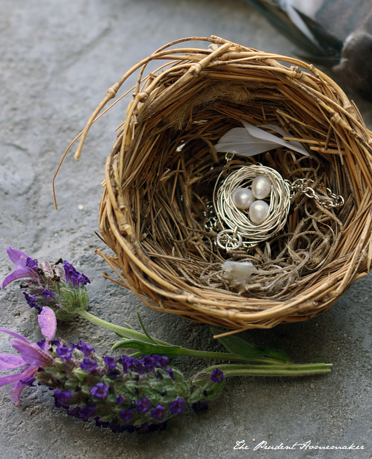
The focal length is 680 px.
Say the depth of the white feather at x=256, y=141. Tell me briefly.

Close to 22.3 cm.

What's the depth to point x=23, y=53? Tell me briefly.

The camera is 29.1 cm from point x=23, y=53.

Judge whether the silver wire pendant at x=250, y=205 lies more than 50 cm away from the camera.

No

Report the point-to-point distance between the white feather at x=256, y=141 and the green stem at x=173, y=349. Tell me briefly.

About 7.4 cm apart.

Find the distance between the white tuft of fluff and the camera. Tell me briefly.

Roughly 19.8 cm from the viewpoint.

